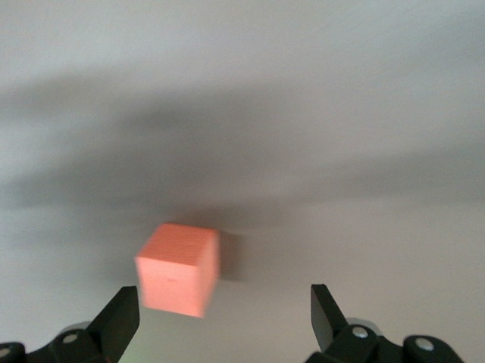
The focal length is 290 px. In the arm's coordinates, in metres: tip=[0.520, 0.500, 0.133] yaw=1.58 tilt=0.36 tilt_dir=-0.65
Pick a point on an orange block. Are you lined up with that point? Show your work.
Orange block: at (177, 262)
Going straight down, the gripper lands at: (262, 193)
Error right in the picture ≈ -0.061 m
Error up in the picture ≈ -0.042 m
Picture right, in the arm's axes = (cos(yaw), sin(yaw)) = (cos(1.58), sin(1.58)) = (-0.009, 1.000)
Picture up, in the arm's axes = (-sin(yaw), cos(yaw)) = (-1.000, -0.009)
Move = error right × picture right + error up × picture up = -0.061 × (-0.009, 1.000) + (-0.042) × (-1.000, -0.009) = (0.043, -0.061) m
Goal = tip + move = (0.520, 0.500) + (0.043, -0.061) = (0.563, 0.439) m
Length of the move = √(0.043² + (-0.061)²) = 0.075 m
Lined up (within 0.02 m)? 0.075 ≥ 0.02, so no
